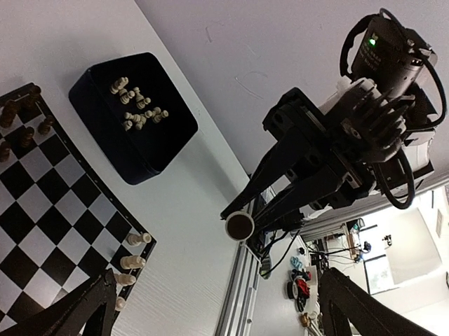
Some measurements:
What advance is still needed to bring the fingertips level with the board seen at (x=66, y=227)? A rough figure will do.
Around 0.11 m forward.

Tell me whether the board seen at (x=66, y=227) is left or right of the end effector.
I'm going with left.

